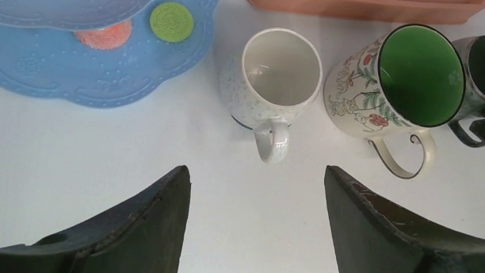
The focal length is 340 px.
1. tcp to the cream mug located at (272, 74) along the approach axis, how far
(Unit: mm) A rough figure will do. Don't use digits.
Two hundred seventeen millimetres.
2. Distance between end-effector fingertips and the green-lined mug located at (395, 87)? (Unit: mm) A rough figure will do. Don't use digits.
Three hundred seventeen millimetres.
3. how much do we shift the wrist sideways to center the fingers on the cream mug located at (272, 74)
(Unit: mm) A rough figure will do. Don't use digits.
Right fifteen millimetres.
